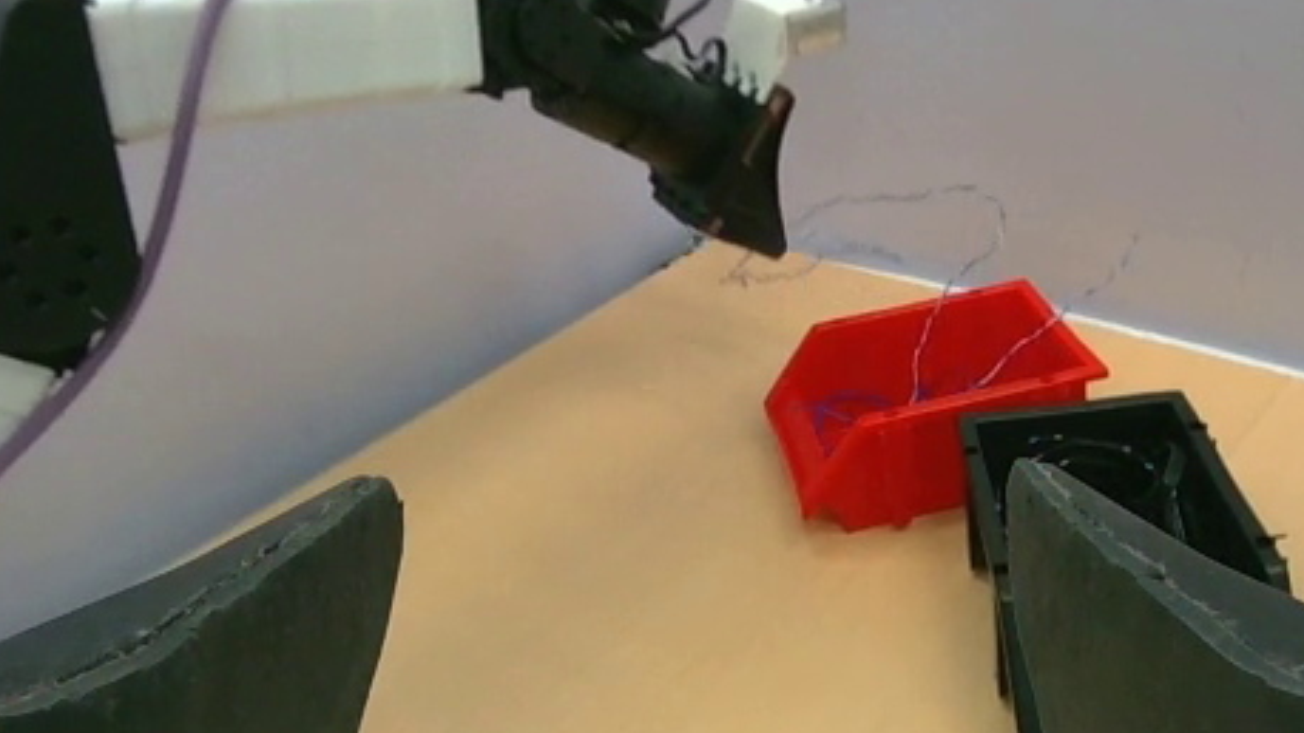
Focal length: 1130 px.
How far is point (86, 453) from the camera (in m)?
0.712
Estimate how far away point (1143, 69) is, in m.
0.692
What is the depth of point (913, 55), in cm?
80.6
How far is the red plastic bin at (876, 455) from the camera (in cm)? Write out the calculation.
True size ≈ 18.3 cm
Edge pixels: (783, 451), (1087, 349)
Size in pixels = √((1087 − 783)² + (451 − 349)²) = 321 px
Depth = focal length × true size ÷ size in pixels = 1130 × 18.3 ÷ 321 = 64.4 cm
